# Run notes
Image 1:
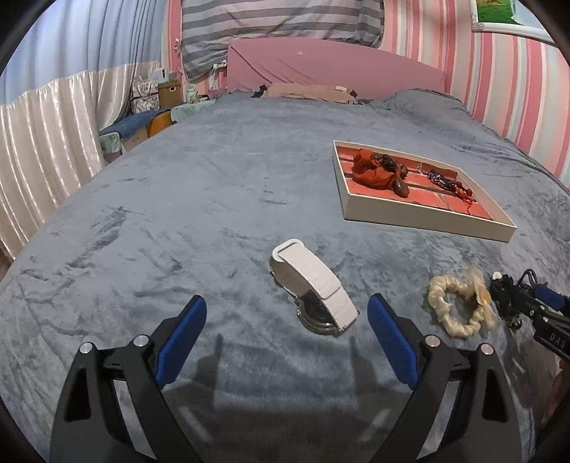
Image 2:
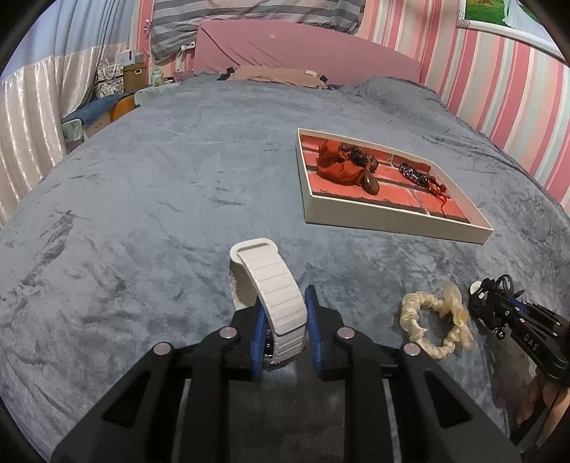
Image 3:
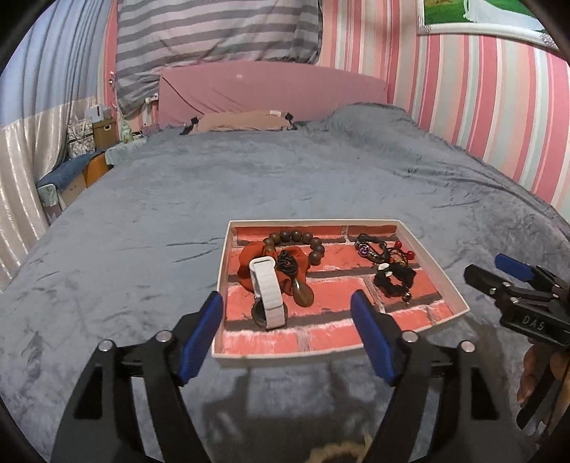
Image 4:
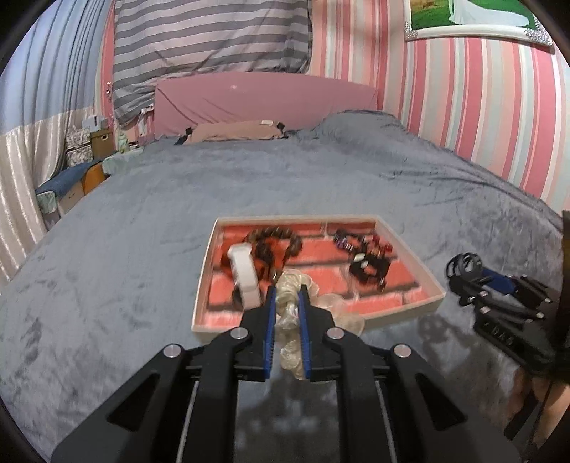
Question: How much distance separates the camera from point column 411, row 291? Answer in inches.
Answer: Around 11.7 inches

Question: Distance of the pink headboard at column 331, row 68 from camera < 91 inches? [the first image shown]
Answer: Yes

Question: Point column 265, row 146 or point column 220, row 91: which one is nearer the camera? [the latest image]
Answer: Point column 265, row 146

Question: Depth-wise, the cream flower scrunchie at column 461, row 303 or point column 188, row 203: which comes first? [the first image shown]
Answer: The cream flower scrunchie at column 461, row 303

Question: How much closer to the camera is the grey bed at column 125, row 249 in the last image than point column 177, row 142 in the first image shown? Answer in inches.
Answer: 6.5 inches

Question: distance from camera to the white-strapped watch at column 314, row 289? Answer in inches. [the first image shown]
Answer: Around 5.9 inches

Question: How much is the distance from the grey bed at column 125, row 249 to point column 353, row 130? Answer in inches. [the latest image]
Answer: Around 54.8 inches

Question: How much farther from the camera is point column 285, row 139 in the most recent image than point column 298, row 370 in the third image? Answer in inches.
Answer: 47.9 inches

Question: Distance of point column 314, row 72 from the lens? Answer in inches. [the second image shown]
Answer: Around 55.2 inches

